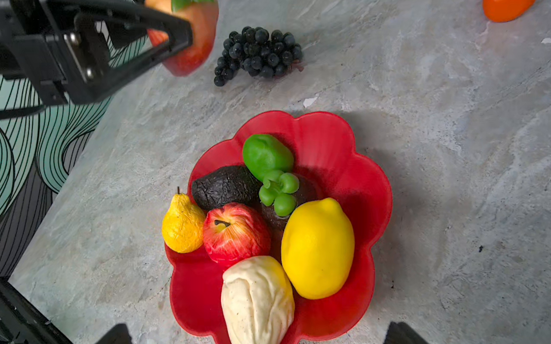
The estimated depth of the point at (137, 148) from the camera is 55.6 cm.
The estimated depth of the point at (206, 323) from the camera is 27.8 cm.
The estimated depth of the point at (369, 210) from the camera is 27.0 cm.
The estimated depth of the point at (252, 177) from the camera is 34.4 cm.
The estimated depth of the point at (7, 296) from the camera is 53.3 cm.
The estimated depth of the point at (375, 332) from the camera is 25.5 cm.
